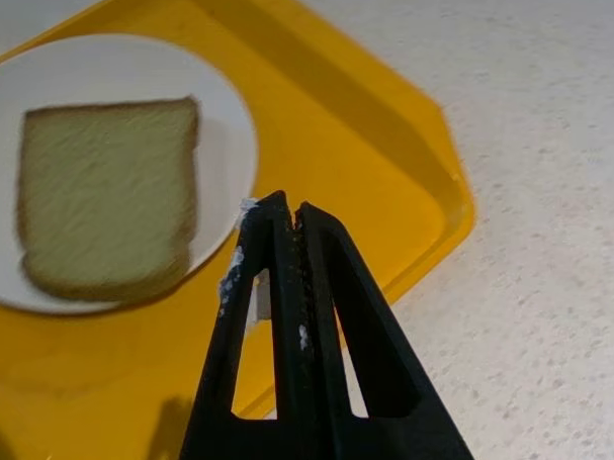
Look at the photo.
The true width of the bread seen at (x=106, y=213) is 0.102 m.
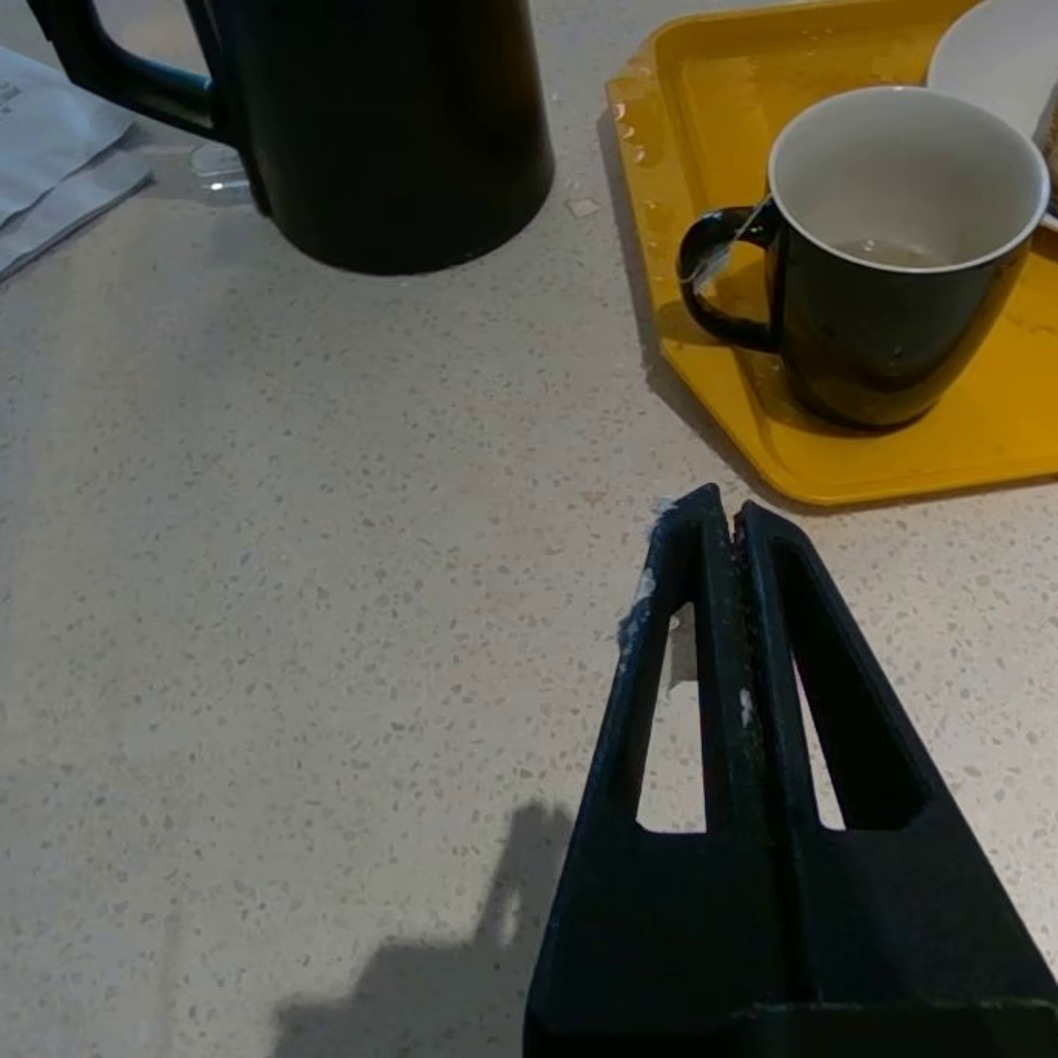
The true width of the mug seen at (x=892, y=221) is 0.092 m.
